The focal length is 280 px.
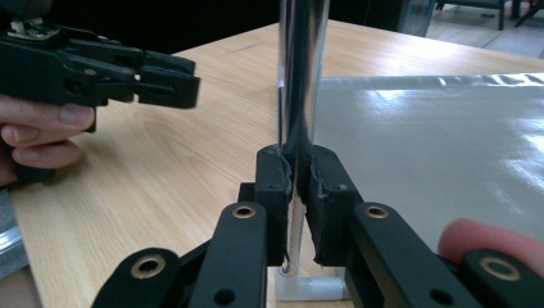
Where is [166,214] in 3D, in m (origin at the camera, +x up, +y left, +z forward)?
(-0.044, 0.075, 0.199)

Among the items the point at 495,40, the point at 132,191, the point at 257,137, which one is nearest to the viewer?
the point at 132,191

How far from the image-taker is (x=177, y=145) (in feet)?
0.866

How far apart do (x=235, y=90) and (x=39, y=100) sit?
0.214m

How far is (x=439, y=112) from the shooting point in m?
0.293

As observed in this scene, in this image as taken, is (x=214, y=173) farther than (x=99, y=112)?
No

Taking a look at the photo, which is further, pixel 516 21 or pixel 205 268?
pixel 516 21

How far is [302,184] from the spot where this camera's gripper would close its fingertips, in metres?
0.022

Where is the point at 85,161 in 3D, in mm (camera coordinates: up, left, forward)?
(-7, 167, 249)

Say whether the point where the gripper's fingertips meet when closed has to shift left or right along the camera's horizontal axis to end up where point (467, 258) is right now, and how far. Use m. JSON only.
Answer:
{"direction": "right", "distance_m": 0.032}

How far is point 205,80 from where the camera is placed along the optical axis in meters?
0.378

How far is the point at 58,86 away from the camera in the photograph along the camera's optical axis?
15.7cm

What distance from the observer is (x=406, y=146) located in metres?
0.249

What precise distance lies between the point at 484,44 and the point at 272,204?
305.0cm

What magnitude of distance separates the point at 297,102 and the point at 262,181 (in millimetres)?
24

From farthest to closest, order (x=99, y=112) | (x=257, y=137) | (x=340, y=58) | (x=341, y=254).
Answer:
(x=340, y=58) → (x=99, y=112) → (x=257, y=137) → (x=341, y=254)

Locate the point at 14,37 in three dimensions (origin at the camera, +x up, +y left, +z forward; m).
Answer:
(0.067, 0.148, 0.160)

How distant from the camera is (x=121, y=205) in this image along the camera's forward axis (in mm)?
207

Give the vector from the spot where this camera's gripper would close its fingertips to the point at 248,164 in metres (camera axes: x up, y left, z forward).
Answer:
(-0.003, 0.028, 0.126)

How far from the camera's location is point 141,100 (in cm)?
18.1

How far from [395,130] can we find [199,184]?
19.1 cm

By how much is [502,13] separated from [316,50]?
143.96 inches

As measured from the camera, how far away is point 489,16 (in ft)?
10.013

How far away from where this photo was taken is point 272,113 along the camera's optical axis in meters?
0.303

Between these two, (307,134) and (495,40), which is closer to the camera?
(307,134)

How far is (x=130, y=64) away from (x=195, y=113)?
10.3cm

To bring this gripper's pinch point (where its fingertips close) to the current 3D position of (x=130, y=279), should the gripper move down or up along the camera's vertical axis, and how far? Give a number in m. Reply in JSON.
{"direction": "down", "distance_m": 0.017}
